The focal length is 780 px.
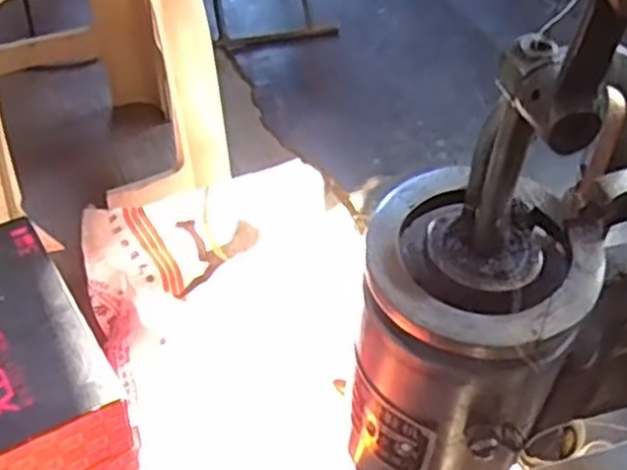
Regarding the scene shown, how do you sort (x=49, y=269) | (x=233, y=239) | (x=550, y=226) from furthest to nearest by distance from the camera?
1. (x=233, y=239)
2. (x=49, y=269)
3. (x=550, y=226)

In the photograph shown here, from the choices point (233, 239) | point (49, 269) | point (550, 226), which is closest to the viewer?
point (550, 226)

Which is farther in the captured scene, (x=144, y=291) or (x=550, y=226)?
(x=144, y=291)

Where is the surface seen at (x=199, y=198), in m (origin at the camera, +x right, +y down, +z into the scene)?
(-0.118, -0.037, 0.813)

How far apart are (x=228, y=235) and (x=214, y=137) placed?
122 millimetres

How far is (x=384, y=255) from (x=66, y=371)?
450mm

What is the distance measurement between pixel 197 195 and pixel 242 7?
581mm

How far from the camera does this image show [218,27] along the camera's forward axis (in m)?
1.227

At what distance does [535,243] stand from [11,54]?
0.924 metres

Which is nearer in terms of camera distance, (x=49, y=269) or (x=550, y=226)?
(x=550, y=226)

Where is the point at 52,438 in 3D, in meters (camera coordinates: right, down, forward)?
(-0.184, 0.145, 0.551)

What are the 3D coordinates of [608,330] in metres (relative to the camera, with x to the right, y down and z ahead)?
(0.083, 0.027, 0.213)

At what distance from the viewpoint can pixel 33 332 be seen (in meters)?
0.600

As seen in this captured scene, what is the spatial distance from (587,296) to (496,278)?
0.022 metres

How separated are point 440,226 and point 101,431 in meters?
0.448

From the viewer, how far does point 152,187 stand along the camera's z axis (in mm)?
845

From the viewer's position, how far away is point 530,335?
0.578ft

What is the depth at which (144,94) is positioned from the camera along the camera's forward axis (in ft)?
3.543

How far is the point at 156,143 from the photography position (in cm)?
108.4

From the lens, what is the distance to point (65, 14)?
1.113 meters

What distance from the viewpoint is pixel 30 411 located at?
0.552 meters

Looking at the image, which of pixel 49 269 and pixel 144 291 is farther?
pixel 144 291

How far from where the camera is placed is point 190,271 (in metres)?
0.818
